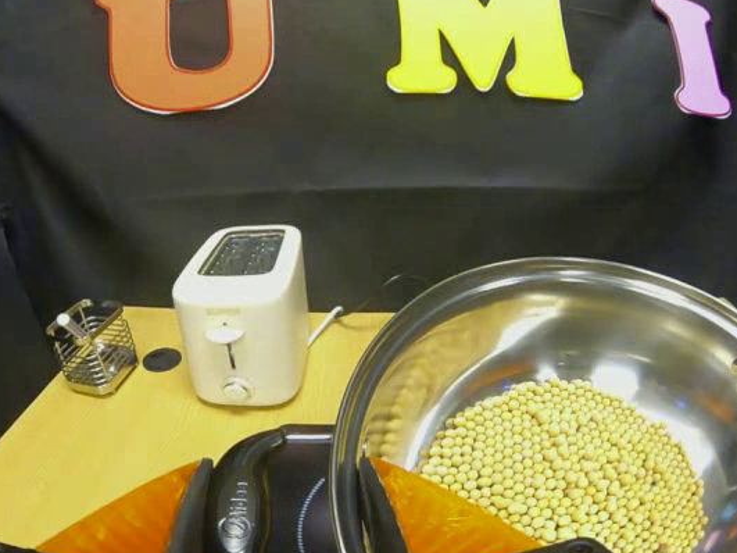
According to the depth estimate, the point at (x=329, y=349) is 56.8 cm from the camera.
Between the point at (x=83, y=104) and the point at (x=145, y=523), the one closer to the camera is the point at (x=145, y=523).
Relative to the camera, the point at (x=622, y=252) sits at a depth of 74.6 cm.
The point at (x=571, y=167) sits 68.7 cm from the camera.
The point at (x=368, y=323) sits 63.6 cm from the camera.
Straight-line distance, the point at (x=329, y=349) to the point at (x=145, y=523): 48.4 cm.
